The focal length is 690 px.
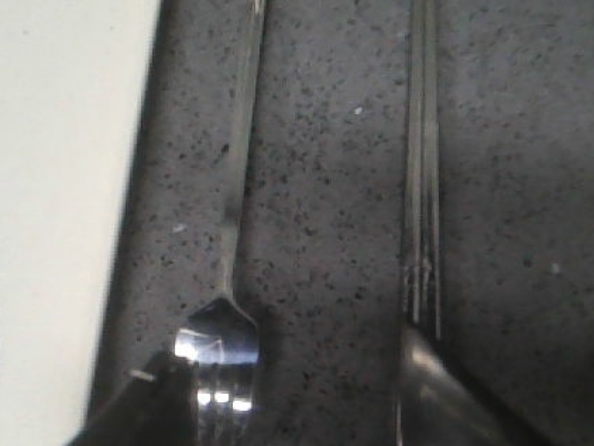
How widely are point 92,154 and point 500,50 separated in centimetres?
14.2

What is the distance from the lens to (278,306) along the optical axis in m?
0.22

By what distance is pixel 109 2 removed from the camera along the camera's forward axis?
234mm

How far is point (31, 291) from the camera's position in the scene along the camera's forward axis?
0.21m

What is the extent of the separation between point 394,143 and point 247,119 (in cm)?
4.9

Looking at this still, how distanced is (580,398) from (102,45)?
0.625ft

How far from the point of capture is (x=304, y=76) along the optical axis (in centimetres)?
23.4

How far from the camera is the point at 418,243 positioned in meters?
0.23

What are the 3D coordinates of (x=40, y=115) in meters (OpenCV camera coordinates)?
(-0.084, -0.035, 0.226)

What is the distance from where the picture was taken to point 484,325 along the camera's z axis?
22.2 centimetres

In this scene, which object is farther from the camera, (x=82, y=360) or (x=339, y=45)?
(x=339, y=45)

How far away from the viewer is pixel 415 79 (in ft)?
0.76

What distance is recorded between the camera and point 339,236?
0.738ft

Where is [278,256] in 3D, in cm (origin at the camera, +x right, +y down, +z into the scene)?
(-0.6, 1.1, 22.3)

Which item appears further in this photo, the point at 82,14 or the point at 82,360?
the point at 82,14

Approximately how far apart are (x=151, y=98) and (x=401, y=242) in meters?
0.10

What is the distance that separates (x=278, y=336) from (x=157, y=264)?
45 millimetres

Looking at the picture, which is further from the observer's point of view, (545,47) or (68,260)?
(545,47)

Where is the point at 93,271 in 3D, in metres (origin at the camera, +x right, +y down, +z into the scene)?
(-0.064, 0.015, 0.218)

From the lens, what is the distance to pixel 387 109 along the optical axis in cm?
23.3

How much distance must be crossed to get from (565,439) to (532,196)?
7.6 cm
